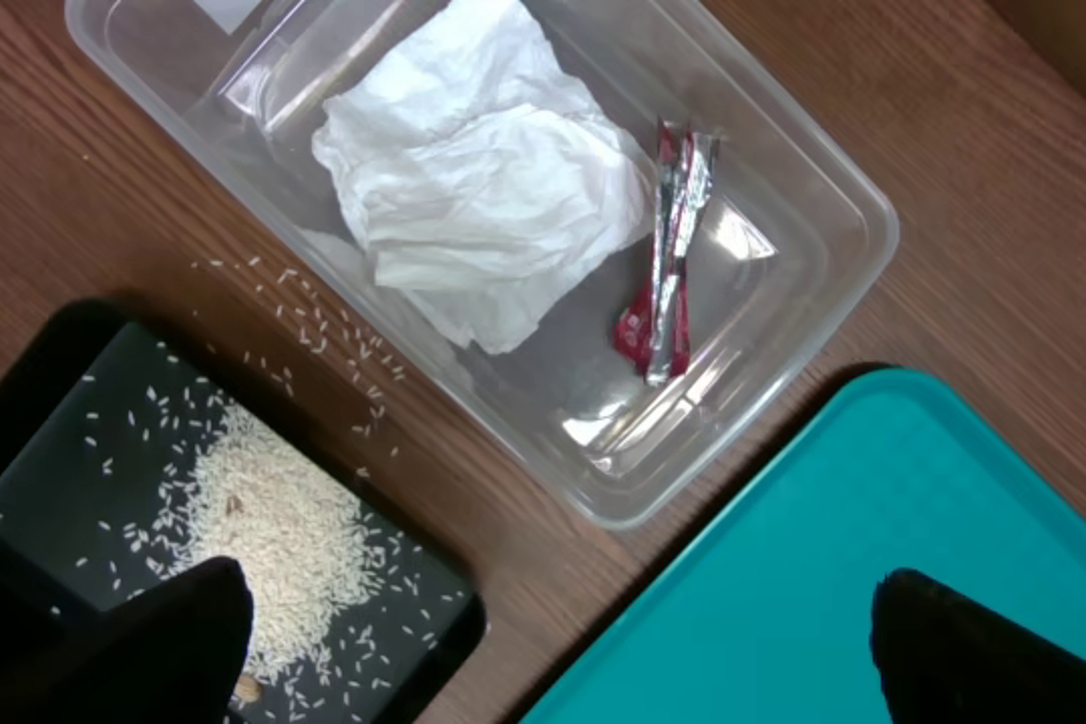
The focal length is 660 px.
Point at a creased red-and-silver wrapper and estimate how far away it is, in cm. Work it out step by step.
Pixel: (654, 320)
Edges: (647, 382), (682, 131)
Apparent size = √((682 − 647)² + (382 − 131)²) = 253 px
Physical size ≈ 12.5 cm
Depth = focal length × physical size ÷ apparent size = 660 × 12.5 ÷ 253 = 32.6 cm
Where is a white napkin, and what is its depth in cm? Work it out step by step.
Pixel: (493, 179)
Edges: (381, 60), (569, 288)
Apparent size = √((569 − 381)² + (288 − 60)²) = 296 px
Physical size ≈ 15.6 cm
Depth = focal length × physical size ÷ apparent size = 660 × 15.6 ÷ 296 = 34.8 cm
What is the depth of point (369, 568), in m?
0.366
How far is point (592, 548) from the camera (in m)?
0.377
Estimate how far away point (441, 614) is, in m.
0.371
